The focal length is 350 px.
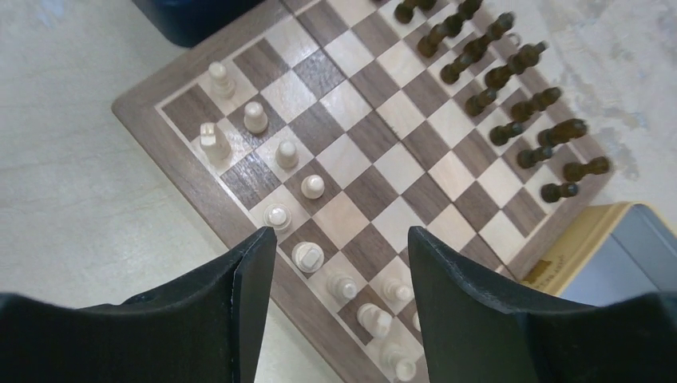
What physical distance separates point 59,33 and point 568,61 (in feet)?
1.432

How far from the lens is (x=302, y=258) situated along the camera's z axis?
22.9 centimetres

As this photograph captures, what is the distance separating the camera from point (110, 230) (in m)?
0.240

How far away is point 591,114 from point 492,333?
35.8 centimetres

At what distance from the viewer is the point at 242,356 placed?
3.89 inches

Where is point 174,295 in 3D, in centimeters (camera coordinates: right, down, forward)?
(-3.7, 2.1, 7.5)

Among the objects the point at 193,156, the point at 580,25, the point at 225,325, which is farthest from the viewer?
the point at 580,25

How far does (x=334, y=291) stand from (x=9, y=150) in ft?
0.795

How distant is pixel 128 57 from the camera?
25.8 cm

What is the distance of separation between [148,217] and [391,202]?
6.88 inches

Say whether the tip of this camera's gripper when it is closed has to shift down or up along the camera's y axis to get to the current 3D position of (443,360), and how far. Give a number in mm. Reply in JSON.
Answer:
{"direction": "down", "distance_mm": 31}

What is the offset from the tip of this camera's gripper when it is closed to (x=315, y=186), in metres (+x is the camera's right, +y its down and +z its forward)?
(-0.017, -0.022, 0.071)

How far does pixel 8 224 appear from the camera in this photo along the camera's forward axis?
229 millimetres

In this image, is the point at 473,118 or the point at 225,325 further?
the point at 473,118

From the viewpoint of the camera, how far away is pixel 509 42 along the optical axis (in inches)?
11.63

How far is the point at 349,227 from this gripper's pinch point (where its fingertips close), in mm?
98

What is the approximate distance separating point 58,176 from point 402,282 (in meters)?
0.251

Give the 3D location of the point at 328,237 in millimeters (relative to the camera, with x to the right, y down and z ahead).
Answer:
(-12, 28, 243)

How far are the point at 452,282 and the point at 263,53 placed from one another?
22.4 centimetres

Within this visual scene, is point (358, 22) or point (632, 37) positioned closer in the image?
point (358, 22)

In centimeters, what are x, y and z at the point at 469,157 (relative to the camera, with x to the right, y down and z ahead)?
(9.8, -3.1, 27.2)

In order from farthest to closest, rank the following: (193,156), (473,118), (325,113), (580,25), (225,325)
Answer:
1. (580,25)
2. (473,118)
3. (325,113)
4. (193,156)
5. (225,325)

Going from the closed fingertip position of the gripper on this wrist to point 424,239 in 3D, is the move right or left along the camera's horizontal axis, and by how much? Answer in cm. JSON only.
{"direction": "right", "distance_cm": 2.9}

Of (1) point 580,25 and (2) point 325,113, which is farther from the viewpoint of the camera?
(1) point 580,25

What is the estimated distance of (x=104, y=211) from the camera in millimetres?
241

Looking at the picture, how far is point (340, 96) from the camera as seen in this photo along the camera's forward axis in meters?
0.258

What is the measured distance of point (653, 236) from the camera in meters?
0.278
